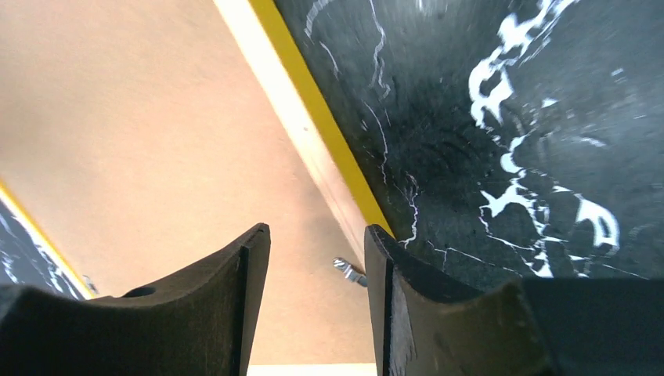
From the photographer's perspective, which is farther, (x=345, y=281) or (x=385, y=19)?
(x=345, y=281)

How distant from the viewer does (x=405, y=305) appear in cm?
7.1

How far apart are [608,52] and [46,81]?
30.5 cm

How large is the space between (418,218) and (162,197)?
6.63 inches

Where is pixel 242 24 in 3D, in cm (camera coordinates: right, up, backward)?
(-4.1, 7.5, -15.3)

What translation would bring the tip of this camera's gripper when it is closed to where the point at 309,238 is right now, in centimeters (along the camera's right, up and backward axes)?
(-0.5, -0.9, -4.6)

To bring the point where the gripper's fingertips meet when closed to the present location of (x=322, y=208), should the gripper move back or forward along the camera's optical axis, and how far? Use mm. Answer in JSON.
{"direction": "forward", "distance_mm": 33}

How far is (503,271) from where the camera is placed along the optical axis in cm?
17.3

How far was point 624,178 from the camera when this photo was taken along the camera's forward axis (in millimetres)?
134

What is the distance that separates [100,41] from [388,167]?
7.12 inches

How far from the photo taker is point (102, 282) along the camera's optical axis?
31.9 centimetres

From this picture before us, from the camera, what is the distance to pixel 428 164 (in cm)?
16.3

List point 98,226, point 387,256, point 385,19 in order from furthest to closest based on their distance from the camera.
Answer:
point 98,226 → point 385,19 → point 387,256

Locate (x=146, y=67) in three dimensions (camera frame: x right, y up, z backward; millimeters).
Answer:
(-105, 70, -189)

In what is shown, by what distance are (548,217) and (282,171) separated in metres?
0.130

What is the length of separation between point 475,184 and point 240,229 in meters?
0.141

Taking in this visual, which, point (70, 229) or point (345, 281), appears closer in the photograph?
point (345, 281)

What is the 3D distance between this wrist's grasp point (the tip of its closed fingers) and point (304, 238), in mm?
48

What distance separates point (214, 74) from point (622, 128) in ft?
0.595

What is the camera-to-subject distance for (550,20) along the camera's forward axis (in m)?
0.121

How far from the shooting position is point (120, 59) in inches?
7.46

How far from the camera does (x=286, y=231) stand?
0.650 ft

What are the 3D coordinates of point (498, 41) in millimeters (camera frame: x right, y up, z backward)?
(64, 58, -130)

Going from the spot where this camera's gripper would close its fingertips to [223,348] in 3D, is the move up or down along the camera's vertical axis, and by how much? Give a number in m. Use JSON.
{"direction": "down", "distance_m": 0.022}

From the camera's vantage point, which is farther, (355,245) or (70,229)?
(70,229)

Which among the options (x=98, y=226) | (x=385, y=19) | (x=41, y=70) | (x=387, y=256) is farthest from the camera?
(x=98, y=226)

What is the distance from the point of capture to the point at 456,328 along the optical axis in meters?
0.048
